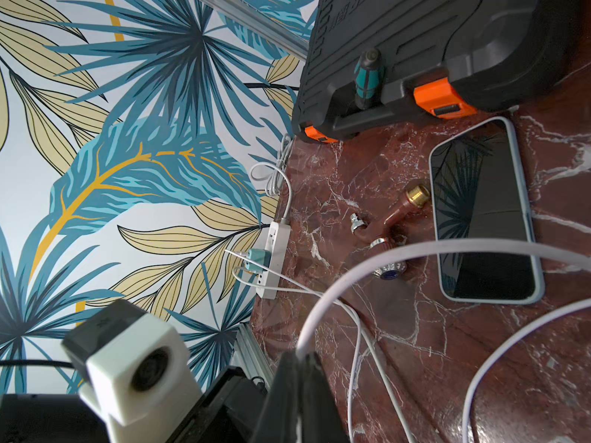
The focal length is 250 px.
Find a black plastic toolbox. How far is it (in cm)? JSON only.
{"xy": [430, 38], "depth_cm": 22.3}
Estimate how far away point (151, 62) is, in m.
0.549
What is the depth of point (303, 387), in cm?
7.5
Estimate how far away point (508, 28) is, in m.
0.170
